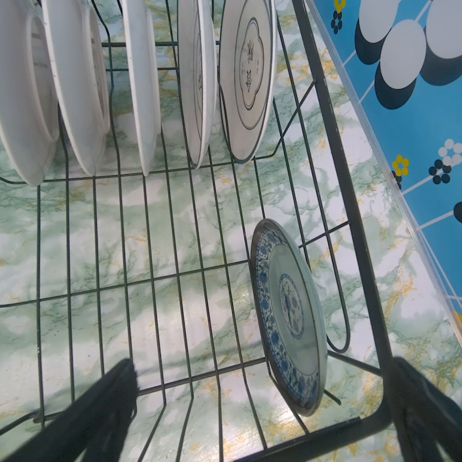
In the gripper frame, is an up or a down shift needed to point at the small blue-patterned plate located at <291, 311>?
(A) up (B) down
(B) down
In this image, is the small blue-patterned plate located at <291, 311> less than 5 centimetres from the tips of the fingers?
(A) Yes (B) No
(B) No
